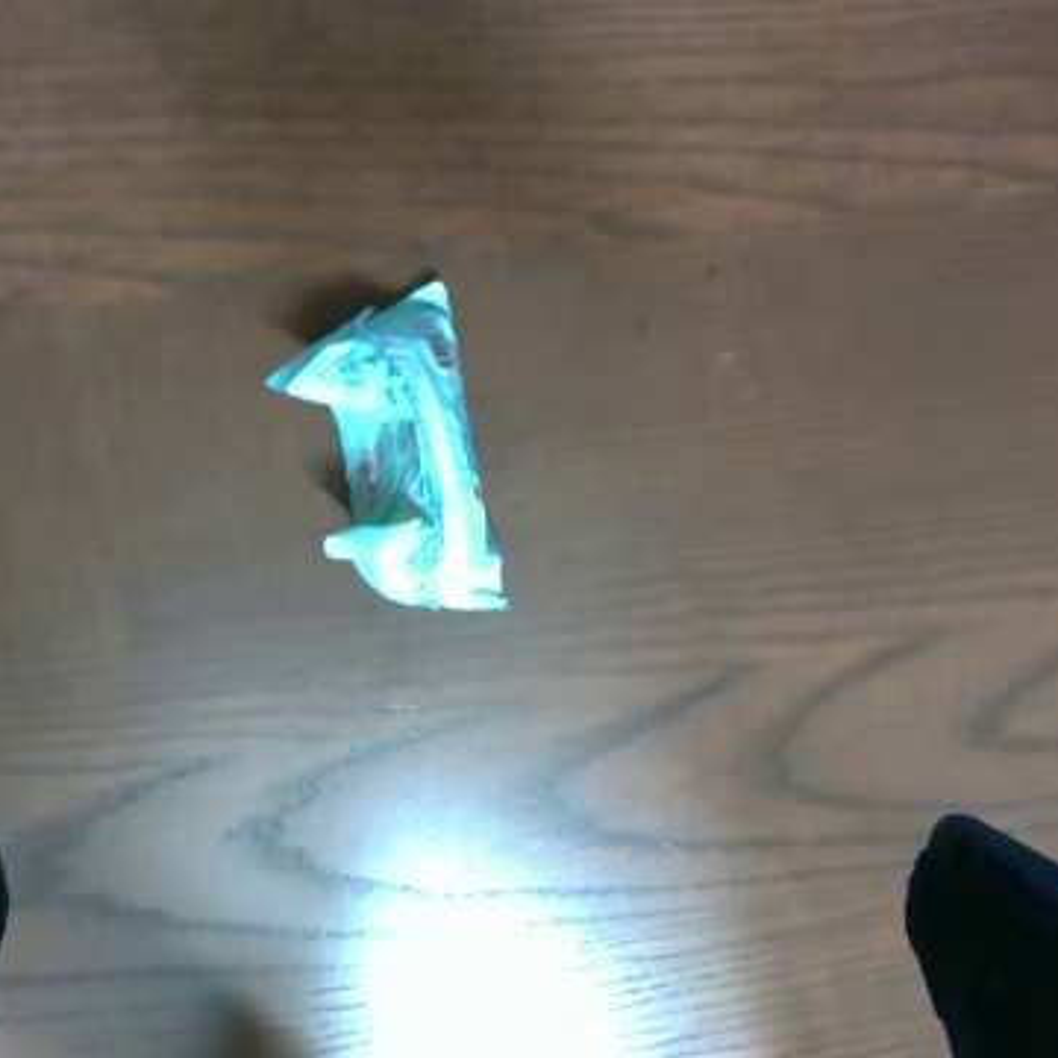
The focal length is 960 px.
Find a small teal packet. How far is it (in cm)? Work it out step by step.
Location: (380, 368)
Edges: (354, 319), (412, 604)
Size in pixels = √((412 - 354)² + (604 - 319)²) = 291 px
True size ≈ 11.3 cm
Distance from the camera = focal length × true size / size in pixels = 960 × 11.3 / 291 = 37.3 cm
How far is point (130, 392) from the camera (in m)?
0.37
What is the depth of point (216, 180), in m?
0.37
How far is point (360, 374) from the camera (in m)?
0.37
